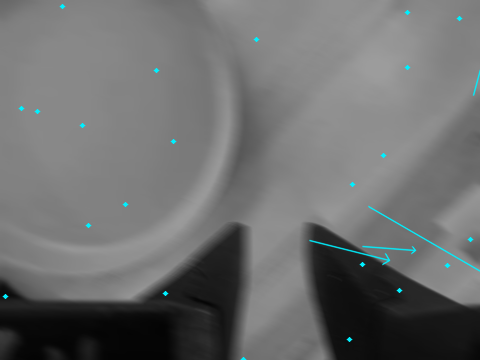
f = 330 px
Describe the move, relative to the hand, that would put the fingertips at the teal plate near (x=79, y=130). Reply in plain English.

11.2 centimetres left, 1.9 centimetres up and 9.3 centimetres forward in the gripper frame.

